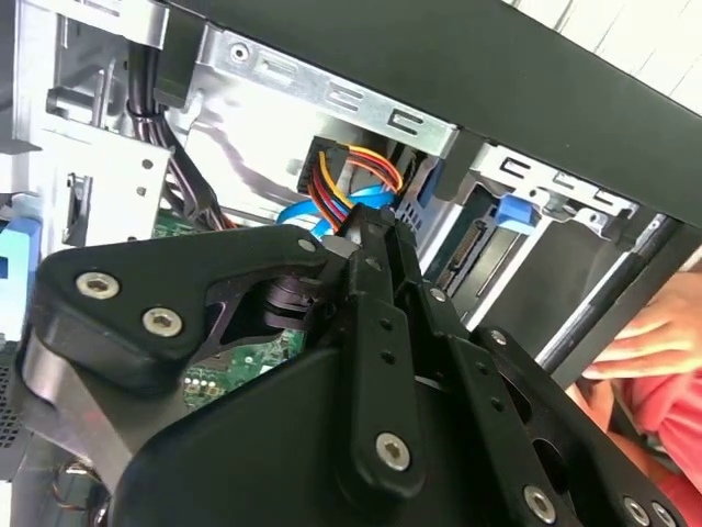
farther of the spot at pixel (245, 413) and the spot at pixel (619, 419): the spot at pixel (619, 419)
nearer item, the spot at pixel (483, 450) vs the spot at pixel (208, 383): the spot at pixel (483, 450)
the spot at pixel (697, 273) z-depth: 46.2 cm
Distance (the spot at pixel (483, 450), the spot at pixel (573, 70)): 12.5 cm
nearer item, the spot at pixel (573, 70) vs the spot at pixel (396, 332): the spot at pixel (396, 332)
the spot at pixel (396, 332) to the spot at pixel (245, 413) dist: 3.6 cm
